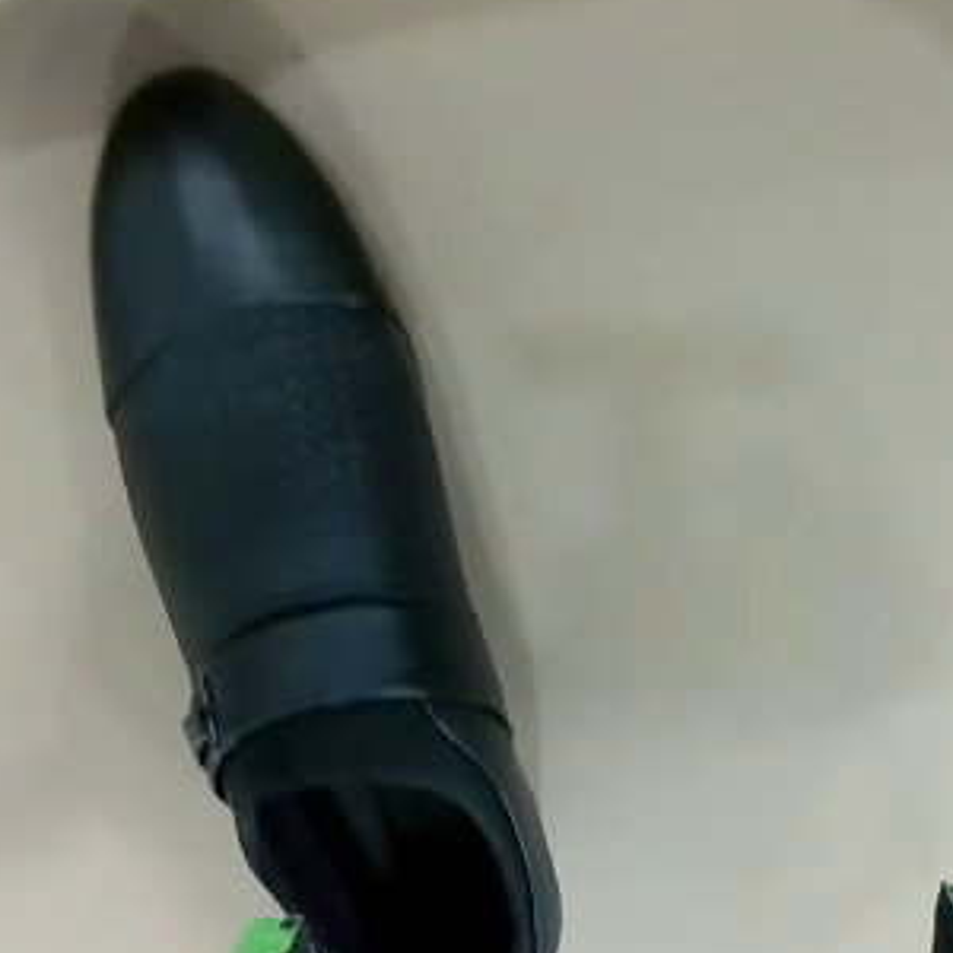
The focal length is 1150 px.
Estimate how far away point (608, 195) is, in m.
0.30
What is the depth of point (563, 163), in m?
0.30
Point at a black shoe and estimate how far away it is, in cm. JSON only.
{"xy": [262, 376], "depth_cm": 26.6}
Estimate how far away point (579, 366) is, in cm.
32.0
